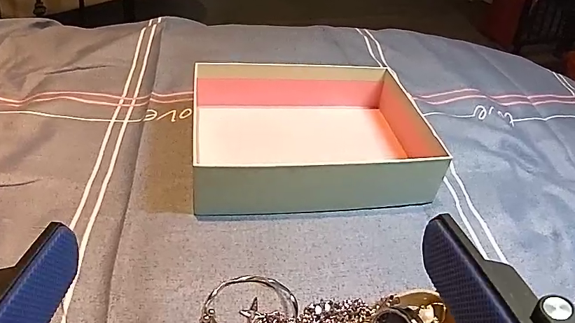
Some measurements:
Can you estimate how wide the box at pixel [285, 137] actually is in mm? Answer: Around 221 millimeters
